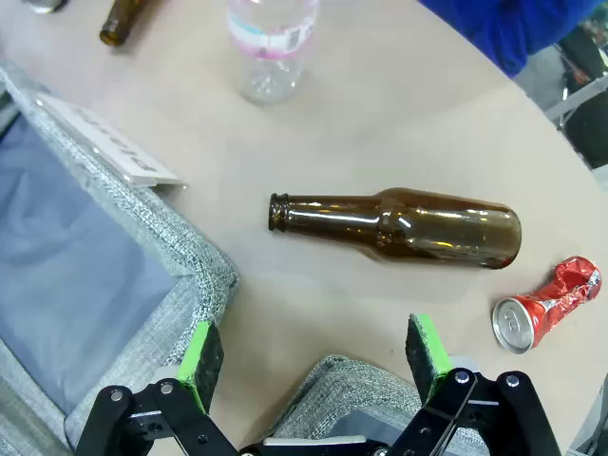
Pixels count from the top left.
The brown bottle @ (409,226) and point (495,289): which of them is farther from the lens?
Farther: point (495,289)
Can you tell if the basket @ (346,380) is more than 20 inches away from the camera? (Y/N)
N
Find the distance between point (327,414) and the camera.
The camera is 9.2 inches from point (327,414).
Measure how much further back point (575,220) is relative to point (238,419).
I'd say 3.0 inches.
